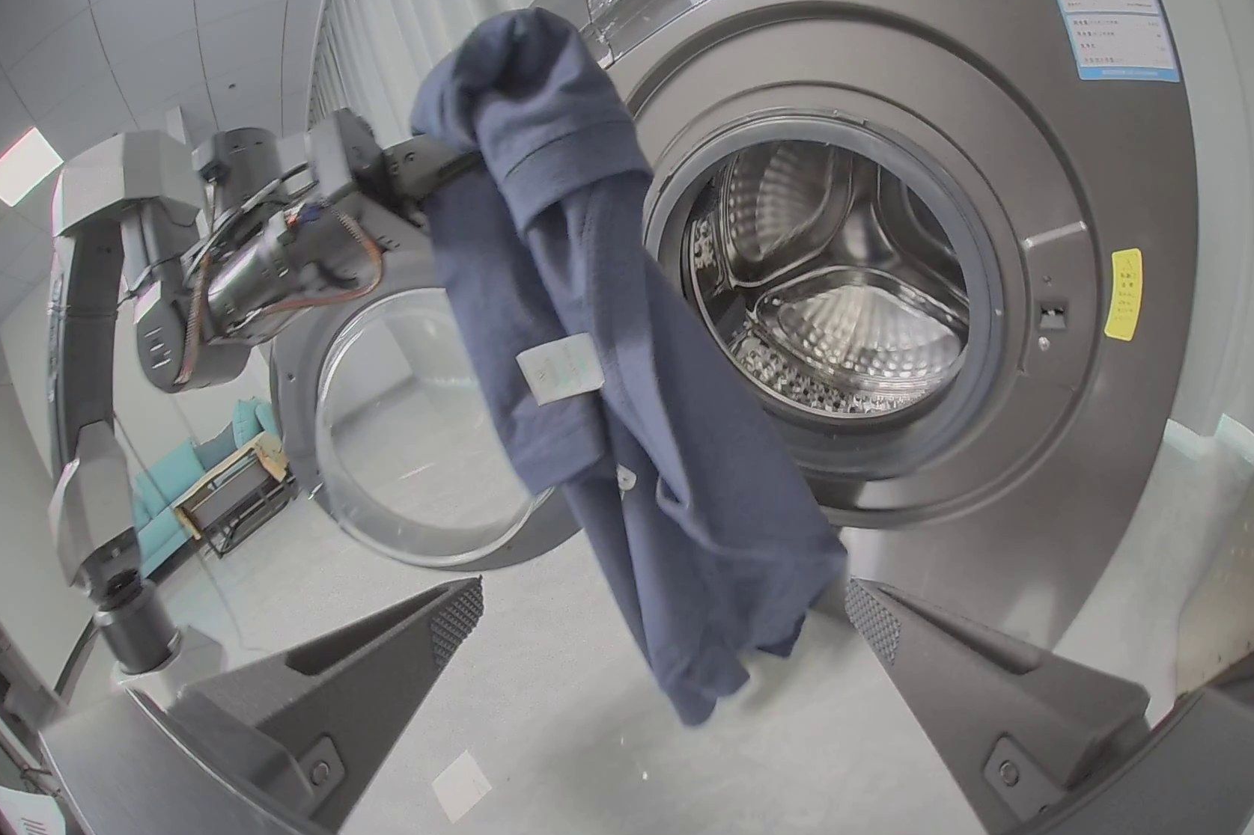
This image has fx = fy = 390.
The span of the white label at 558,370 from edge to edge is 28 mm.
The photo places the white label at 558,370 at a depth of 182 mm.
